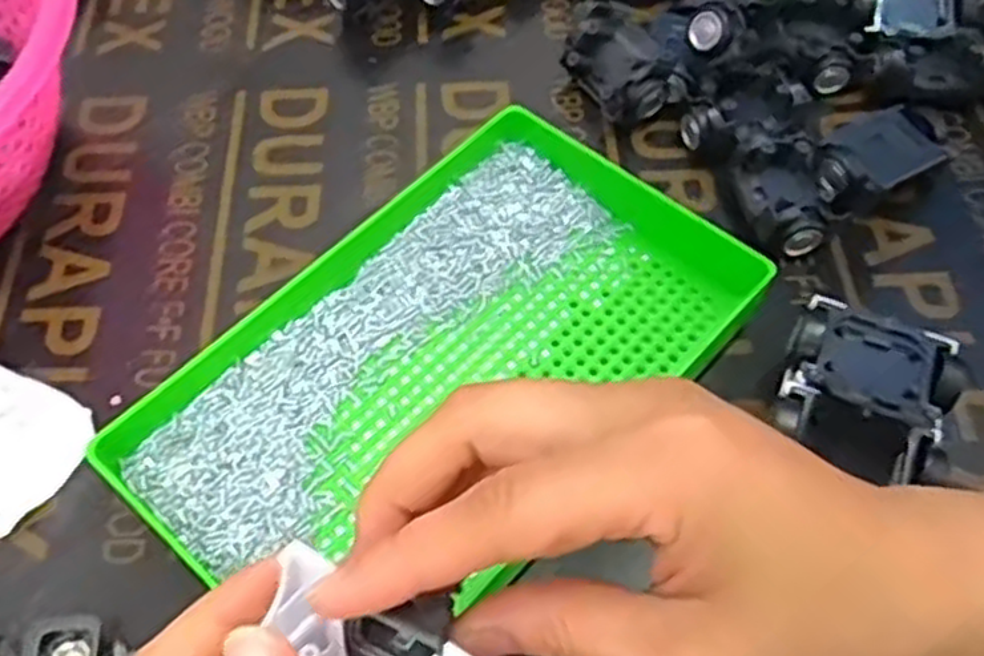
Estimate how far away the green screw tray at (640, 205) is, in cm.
36.6
